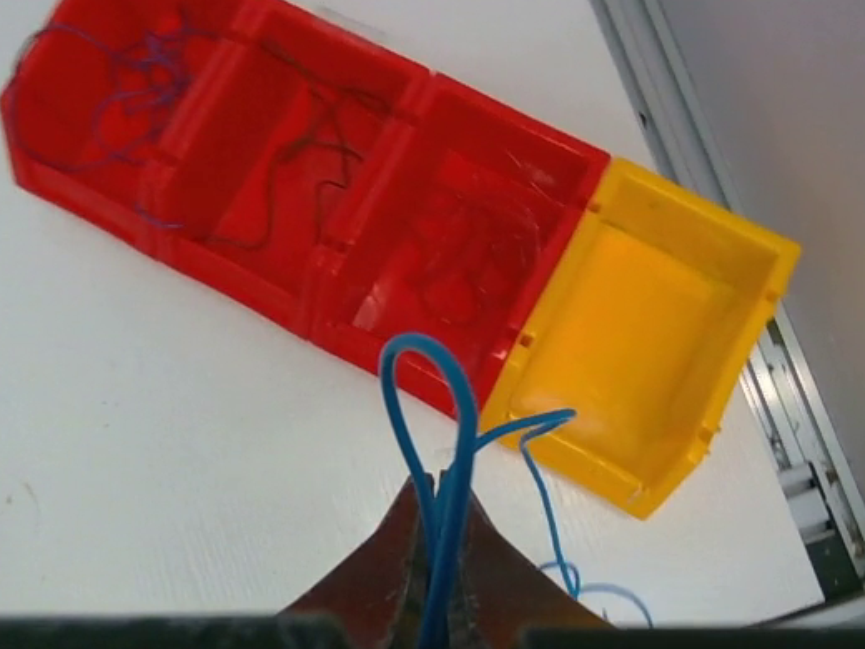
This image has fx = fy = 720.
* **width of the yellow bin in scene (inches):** 5
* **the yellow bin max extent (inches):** 7
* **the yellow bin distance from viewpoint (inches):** 17
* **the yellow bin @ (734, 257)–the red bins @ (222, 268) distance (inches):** 13
